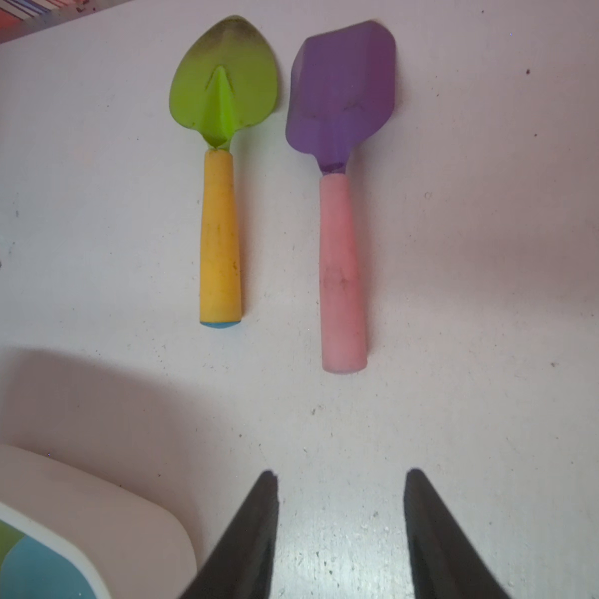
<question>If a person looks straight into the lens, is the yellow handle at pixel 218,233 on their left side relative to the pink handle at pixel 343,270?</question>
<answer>no</answer>
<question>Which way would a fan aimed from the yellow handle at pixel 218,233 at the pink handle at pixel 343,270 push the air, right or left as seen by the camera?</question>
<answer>right</answer>
